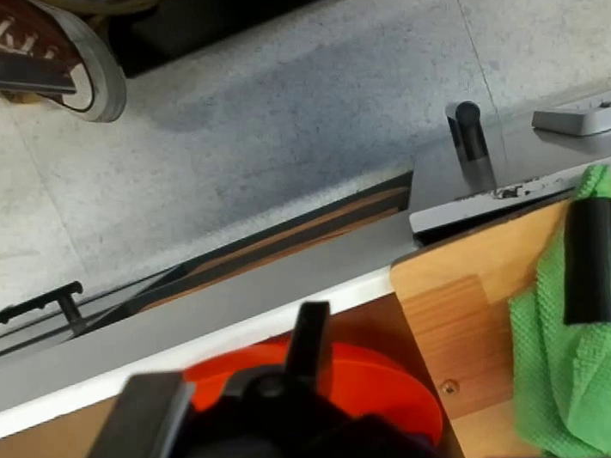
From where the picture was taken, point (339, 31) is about 33 in away.
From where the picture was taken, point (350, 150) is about 35 in away.
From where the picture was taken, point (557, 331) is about 10 in away.
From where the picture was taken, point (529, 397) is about 10 in away.
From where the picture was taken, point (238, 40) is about 34 in away.
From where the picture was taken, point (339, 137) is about 34 in away.
